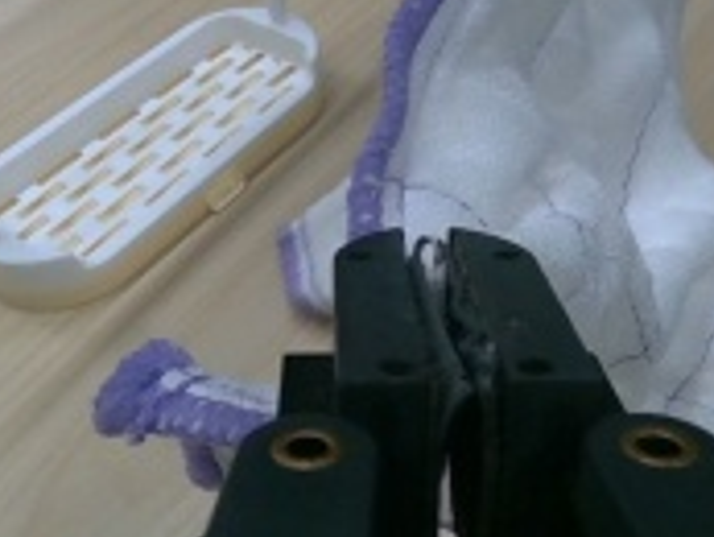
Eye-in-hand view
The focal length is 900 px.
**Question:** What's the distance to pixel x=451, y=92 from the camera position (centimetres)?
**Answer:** approximately 17 centimetres

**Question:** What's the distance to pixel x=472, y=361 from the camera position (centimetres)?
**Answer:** approximately 9 centimetres

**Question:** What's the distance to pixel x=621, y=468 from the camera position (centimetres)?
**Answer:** approximately 7 centimetres

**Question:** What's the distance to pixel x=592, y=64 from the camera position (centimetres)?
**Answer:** approximately 19 centimetres

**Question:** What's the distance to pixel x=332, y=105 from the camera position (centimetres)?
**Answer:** approximately 38 centimetres

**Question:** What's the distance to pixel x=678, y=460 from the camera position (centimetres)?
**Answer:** approximately 7 centimetres

